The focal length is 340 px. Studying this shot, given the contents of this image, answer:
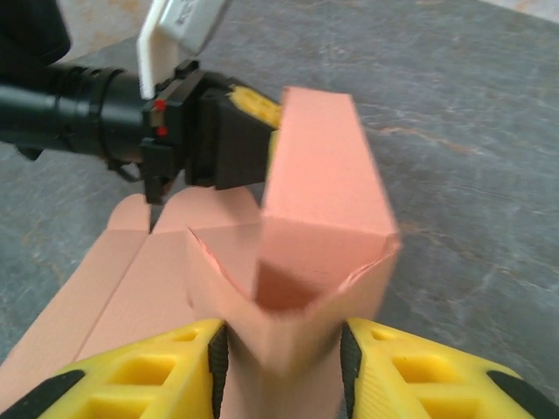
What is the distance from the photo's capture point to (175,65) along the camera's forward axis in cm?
20.8

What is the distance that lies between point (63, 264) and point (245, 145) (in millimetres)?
195

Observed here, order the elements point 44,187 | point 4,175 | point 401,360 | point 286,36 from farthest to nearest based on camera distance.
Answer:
point 286,36 → point 4,175 → point 44,187 → point 401,360

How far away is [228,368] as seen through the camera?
0.313 ft

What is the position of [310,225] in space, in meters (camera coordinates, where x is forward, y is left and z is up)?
(0.100, -0.008, -0.006)

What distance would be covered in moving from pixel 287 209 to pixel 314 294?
0.03 meters

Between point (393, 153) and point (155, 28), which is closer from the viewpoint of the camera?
point (155, 28)

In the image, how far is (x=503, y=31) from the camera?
40.7 centimetres

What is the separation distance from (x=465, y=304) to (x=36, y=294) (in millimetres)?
313

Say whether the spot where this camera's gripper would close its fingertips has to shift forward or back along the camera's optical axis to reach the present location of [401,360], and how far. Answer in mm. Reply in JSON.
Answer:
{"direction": "back", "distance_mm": 24}

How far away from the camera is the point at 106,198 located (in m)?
0.32

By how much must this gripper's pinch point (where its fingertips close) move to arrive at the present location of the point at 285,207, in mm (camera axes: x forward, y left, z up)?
(12, 0, 35)

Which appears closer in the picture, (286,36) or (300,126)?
(300,126)

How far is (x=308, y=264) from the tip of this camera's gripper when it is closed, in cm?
2.3

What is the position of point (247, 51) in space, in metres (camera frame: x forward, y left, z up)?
(0.468, 0.049, 0.215)

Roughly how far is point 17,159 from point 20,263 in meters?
0.16

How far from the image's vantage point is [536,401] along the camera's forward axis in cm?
5.5

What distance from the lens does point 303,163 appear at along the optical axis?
130mm

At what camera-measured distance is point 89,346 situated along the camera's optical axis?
212 millimetres

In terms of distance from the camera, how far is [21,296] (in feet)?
0.87

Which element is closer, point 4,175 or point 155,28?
point 155,28

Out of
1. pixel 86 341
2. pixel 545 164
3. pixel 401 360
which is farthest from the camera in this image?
pixel 545 164

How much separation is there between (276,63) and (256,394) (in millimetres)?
418

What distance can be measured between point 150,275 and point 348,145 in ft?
0.61

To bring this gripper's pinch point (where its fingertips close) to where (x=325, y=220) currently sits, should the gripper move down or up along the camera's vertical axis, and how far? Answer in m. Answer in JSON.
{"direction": "up", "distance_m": 0.031}

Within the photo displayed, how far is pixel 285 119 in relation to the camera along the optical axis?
16.4 centimetres

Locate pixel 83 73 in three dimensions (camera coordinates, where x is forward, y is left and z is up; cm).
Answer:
(20.7, 12.2, 8.1)
